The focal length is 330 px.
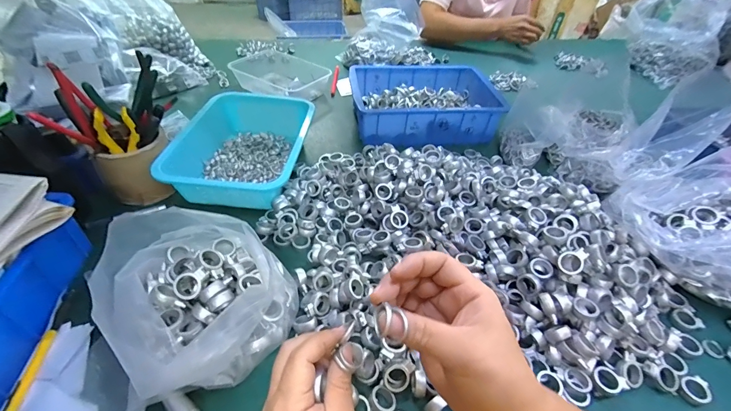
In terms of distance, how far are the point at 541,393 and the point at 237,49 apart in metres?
1.032

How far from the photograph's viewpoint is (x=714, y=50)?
0.841 m

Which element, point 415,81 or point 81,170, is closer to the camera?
point 81,170

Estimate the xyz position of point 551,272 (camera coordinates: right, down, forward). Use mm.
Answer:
(217, 78, 389)

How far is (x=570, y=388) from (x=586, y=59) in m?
0.976

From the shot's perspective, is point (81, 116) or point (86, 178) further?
point (86, 178)

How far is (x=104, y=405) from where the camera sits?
317 mm

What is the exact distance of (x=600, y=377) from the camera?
35.4cm

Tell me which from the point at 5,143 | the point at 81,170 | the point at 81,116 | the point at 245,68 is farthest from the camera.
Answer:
the point at 245,68

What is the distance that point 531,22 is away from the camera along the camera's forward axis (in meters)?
0.934

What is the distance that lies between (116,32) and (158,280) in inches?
20.27

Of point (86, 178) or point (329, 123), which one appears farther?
point (329, 123)

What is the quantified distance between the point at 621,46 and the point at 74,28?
1215 mm

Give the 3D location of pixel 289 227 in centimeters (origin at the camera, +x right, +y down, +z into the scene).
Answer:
(-10.8, 3.1, 47.5)

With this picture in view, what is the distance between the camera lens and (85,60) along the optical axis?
1.716ft

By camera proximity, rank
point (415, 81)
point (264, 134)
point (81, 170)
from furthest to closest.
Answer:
point (415, 81), point (264, 134), point (81, 170)

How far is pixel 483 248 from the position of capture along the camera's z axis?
0.435 meters

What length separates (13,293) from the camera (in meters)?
0.323

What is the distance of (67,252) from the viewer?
15.69 inches

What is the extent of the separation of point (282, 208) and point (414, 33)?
666 millimetres

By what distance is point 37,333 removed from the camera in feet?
1.152

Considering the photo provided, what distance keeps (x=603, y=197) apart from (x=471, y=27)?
0.697 meters

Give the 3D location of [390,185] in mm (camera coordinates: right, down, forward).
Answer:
(37, -31, 504)
